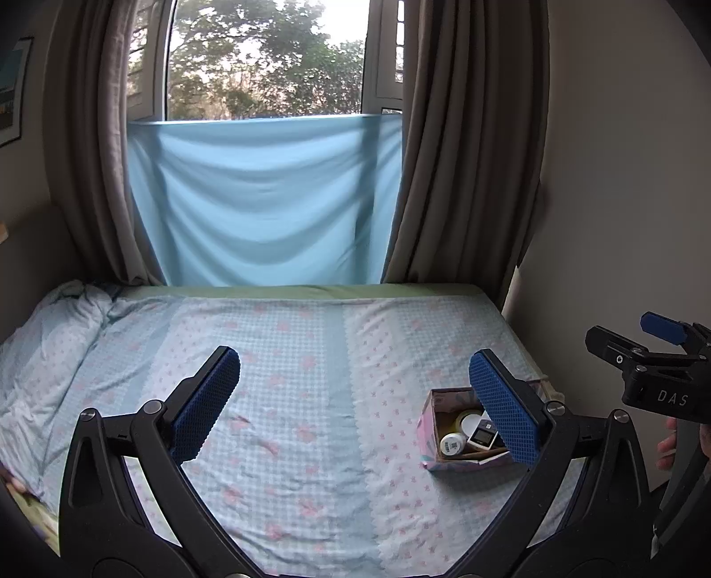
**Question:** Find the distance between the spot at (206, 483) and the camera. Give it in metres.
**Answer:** Maybe 0.388 m.

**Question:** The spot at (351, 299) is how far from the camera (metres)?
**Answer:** 0.955 m or so.

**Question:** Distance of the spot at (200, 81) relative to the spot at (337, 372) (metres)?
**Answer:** ~1.229 m

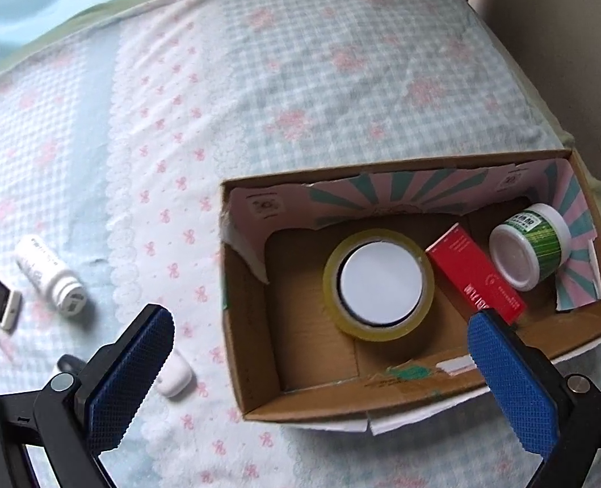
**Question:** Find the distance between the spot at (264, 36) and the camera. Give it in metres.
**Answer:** Maybe 0.422 m.

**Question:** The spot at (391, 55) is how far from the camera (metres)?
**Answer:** 0.398 m or so.

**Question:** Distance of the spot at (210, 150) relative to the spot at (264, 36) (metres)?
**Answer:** ~0.194 m

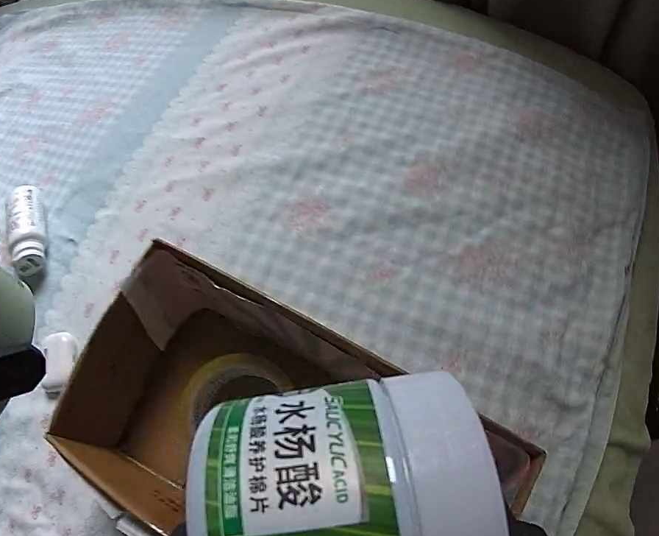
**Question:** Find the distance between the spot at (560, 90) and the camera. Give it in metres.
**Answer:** Maybe 0.494 m.

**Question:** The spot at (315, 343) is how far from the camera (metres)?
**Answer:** 0.306 m or so.

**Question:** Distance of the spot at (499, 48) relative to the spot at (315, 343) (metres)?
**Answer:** ~0.468 m

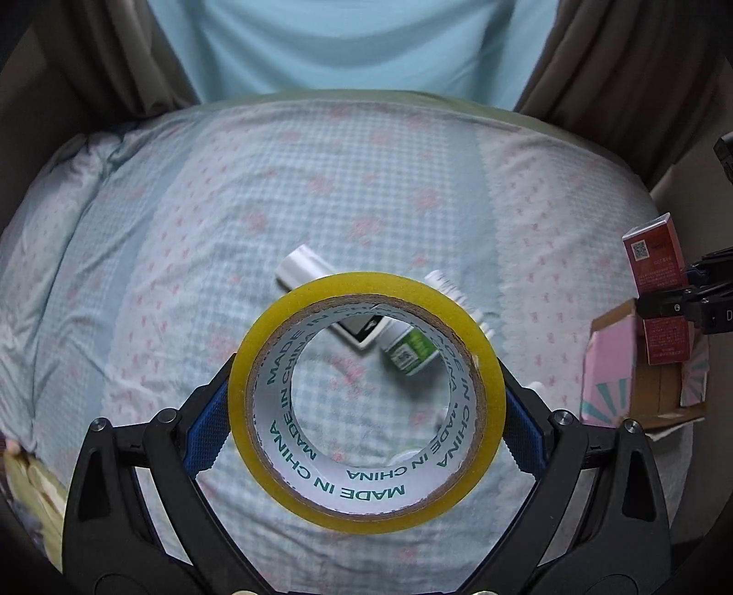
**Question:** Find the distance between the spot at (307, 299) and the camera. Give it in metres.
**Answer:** Maybe 0.089 m.

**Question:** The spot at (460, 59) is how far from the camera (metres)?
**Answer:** 0.625 m or so.

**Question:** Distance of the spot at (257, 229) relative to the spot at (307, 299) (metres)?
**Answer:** ~0.353 m

